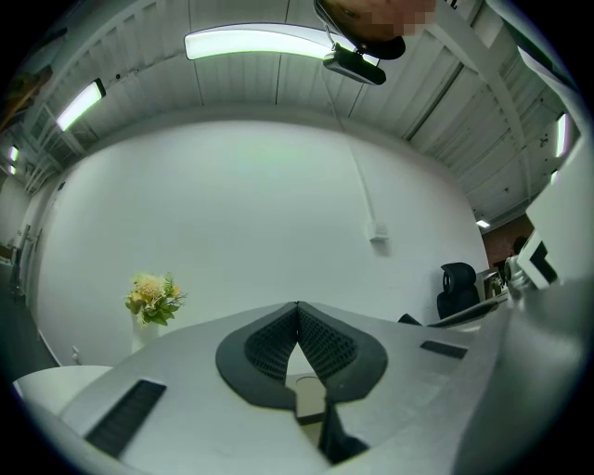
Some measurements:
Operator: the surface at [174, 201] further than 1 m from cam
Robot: Nope.
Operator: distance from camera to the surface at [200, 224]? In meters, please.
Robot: 0.528
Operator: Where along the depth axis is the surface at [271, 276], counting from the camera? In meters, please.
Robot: 0.499
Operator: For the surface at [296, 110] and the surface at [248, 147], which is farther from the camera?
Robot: surface at [296, 110]
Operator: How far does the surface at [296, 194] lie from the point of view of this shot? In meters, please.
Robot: 0.646
